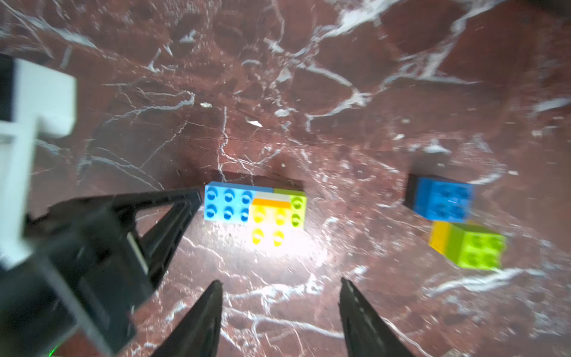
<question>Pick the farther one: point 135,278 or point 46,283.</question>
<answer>Point 135,278</answer>
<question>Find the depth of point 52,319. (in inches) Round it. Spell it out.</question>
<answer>Four inches</answer>
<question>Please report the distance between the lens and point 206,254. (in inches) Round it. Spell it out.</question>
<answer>Nine inches</answer>
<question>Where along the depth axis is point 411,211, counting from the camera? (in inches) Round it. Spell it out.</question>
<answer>Eight inches</answer>
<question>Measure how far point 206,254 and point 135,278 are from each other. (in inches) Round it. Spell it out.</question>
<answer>Four inches</answer>
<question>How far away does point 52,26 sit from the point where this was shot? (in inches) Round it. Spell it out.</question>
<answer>Seven inches</answer>
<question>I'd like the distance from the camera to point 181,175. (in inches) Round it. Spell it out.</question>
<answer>Eight inches</answer>
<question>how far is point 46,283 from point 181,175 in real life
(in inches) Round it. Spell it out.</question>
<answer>Five inches</answer>
